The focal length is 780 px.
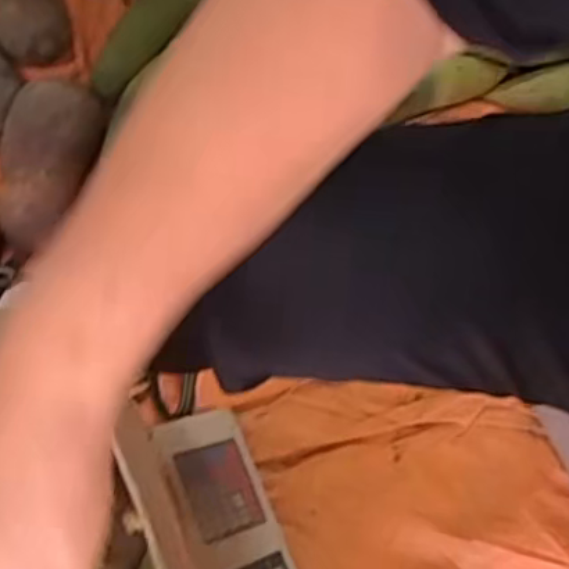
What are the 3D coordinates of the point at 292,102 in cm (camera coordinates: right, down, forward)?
(0.2, -5.7, 24.8)

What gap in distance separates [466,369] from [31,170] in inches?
19.18

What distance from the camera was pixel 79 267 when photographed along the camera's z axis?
0.744ft

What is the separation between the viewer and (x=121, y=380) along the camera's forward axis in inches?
9.10

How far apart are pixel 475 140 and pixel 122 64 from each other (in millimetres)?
499

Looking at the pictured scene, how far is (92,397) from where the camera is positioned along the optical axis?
0.740 ft

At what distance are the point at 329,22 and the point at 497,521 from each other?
0.542 metres

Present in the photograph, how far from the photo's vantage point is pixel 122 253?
0.760 feet

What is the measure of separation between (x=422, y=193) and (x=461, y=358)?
8.1cm

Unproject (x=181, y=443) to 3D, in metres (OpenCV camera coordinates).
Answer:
(-0.087, 0.134, 0.648)

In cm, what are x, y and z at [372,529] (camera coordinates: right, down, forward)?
(7.6, 21.5, 67.4)

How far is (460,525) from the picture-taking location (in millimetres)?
671

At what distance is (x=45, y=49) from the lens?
78.3 centimetres

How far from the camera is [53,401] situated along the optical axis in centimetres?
22.1

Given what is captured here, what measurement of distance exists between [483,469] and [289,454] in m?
0.173

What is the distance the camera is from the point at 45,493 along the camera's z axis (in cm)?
22.3

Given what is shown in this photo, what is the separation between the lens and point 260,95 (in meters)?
0.244
